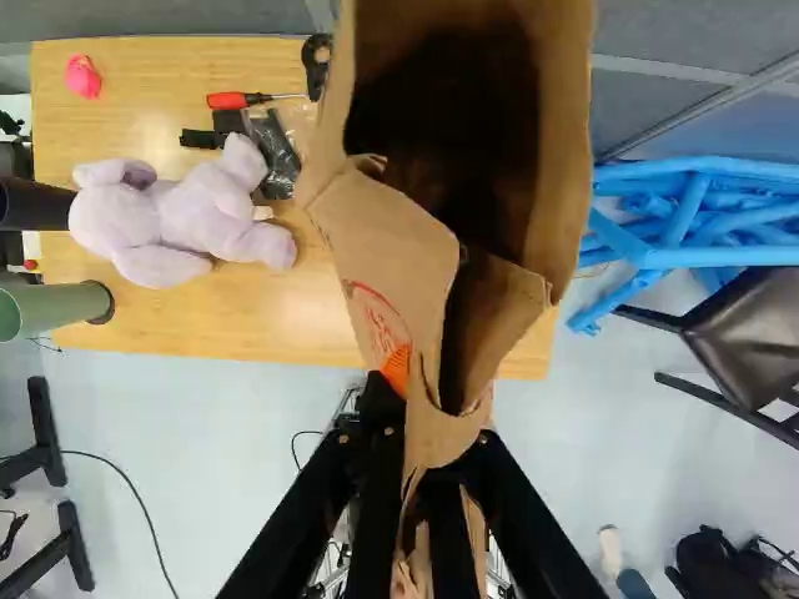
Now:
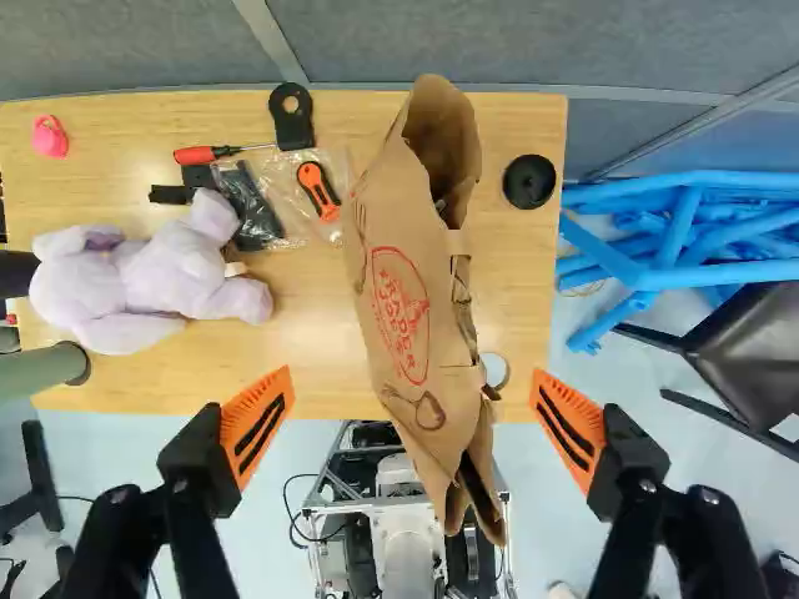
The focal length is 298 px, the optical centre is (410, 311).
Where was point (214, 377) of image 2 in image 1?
[235, 322]
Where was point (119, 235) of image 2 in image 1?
[151, 173]
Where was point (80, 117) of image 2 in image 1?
[113, 59]
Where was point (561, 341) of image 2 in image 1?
[561, 321]
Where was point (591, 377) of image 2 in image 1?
[588, 357]
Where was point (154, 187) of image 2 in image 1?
[184, 131]
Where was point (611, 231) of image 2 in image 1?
[620, 214]
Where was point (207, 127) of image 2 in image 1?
[239, 74]
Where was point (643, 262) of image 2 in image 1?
[649, 243]
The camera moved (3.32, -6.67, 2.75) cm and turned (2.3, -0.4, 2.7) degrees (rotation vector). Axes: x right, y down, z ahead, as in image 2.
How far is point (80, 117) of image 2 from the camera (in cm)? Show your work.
In image 1: (113, 59)
Lens distortion: too large to triangulate
Estimated depth ≈ 51.2 cm
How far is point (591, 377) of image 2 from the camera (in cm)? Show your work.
In image 1: (588, 357)
Lens distortion: small
Corrected for the turn = (588, 357) rotated by (-2.3, 0.4, -2.7) degrees = (594, 361)
Shift in y = 361 − 377 = -16 px
Pixels from centre = 361 − 311 = 50 px
Depth = (focal length × move down − pixels from centre × move ahead) ÷ shift = (298 × (-6.67) − 50 × 2.75) ÷ (-16) = (-1987.66 − 137.5) ÷ (-16) = -2125.16 ÷ (-16) = 132.8 cm
